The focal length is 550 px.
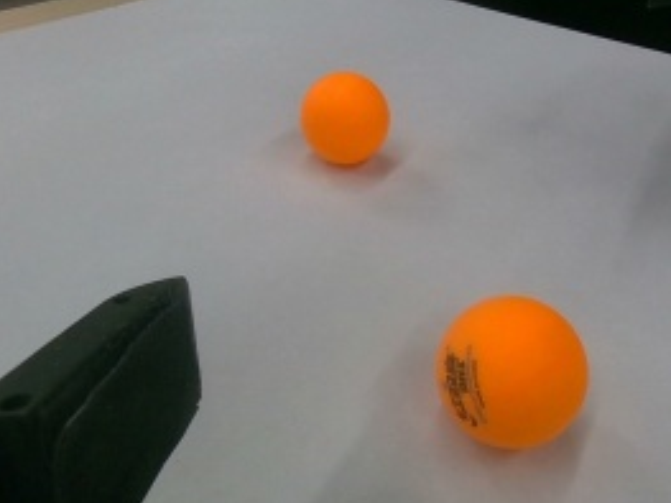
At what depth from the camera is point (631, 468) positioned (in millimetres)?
144

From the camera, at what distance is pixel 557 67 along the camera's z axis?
359mm

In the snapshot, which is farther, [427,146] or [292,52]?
[292,52]

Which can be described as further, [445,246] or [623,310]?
[445,246]

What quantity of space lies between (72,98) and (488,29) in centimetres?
28.7

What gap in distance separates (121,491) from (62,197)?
0.196 meters

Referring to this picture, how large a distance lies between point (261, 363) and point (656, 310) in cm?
14.2

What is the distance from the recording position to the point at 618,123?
301 millimetres

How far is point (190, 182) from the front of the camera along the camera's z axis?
0.809 feet

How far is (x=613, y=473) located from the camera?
143mm

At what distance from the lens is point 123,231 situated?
22.0cm

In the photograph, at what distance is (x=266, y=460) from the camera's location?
0.148 meters

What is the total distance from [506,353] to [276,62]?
0.273 metres

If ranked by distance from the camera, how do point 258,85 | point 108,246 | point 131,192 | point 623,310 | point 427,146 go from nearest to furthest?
1. point 623,310
2. point 108,246
3. point 131,192
4. point 427,146
5. point 258,85

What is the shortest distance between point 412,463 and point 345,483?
19mm

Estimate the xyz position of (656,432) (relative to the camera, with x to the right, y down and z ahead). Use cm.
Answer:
(9.5, 5.4, 15.2)

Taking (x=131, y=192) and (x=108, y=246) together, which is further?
(x=131, y=192)

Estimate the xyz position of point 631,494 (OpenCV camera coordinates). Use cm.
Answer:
(8.0, 6.5, 13.9)

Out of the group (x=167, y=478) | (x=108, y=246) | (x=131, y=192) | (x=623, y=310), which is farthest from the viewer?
(x=131, y=192)

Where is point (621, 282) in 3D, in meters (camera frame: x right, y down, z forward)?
(0.110, 0.012, 0.202)

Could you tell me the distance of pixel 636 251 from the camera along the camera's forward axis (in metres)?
0.216

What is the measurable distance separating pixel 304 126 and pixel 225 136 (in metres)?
0.051

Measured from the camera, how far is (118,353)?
0.223ft
